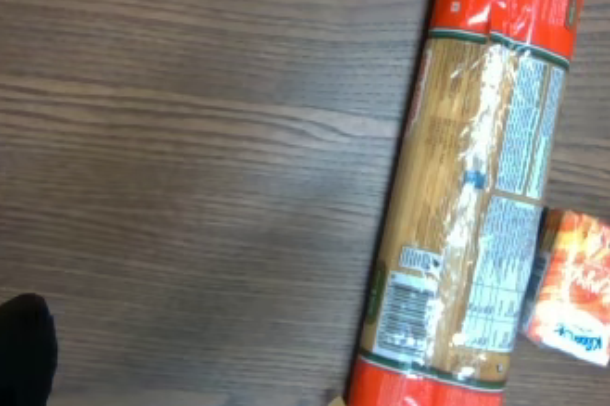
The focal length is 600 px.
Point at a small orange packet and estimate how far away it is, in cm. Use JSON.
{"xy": [590, 256], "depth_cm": 33.3}
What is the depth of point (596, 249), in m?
0.334
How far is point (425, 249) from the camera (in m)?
0.319
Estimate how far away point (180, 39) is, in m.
0.343
